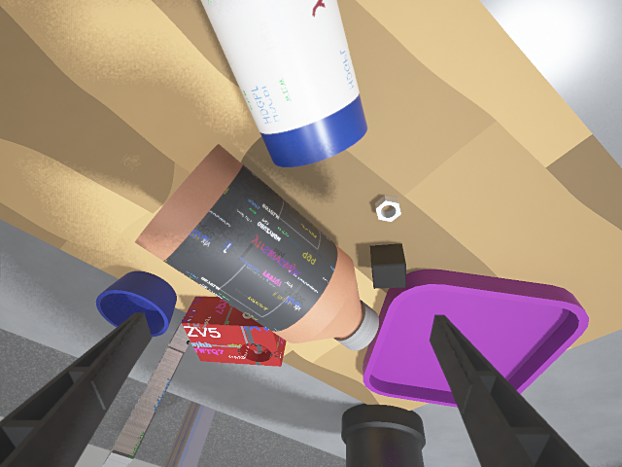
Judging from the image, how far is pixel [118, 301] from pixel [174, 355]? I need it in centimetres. 7 cm.
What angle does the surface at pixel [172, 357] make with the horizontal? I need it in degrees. 90°.
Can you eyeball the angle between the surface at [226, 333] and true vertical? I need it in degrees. 90°.
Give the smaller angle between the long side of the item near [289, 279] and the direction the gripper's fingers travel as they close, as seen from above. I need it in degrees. 44°.
